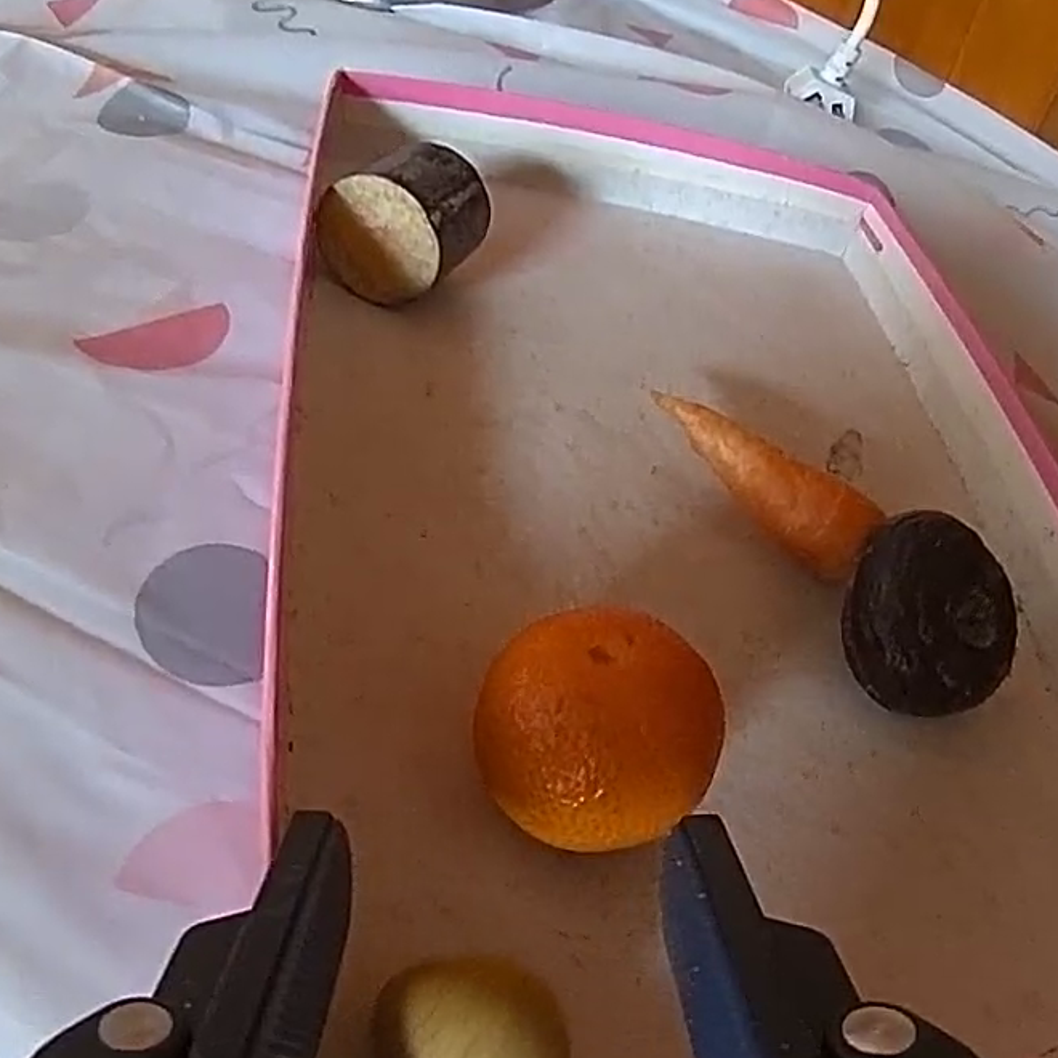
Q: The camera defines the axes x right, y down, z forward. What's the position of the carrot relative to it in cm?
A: [6.7, -1.4, 20.3]
